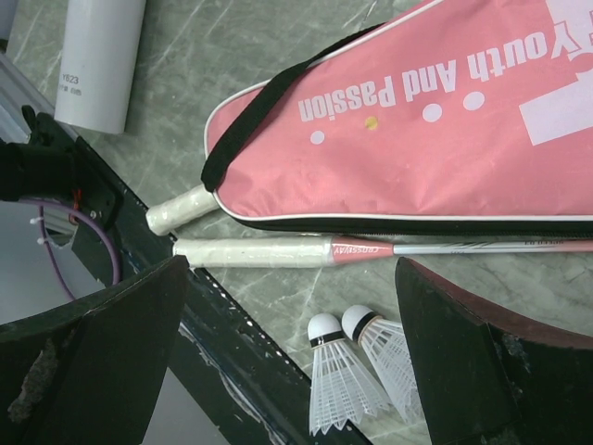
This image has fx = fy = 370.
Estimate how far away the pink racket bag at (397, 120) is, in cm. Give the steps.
True size: about 13.5 cm
Edge pixels: (397, 18), (397, 232)
Apparent size = 232 - 18 = 214 px
Distance = focal length * true size / apparent size = 370 * 13.5 / 214 = 23.3 cm
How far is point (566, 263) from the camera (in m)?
0.22
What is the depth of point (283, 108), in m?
0.26
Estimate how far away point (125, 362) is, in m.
0.10
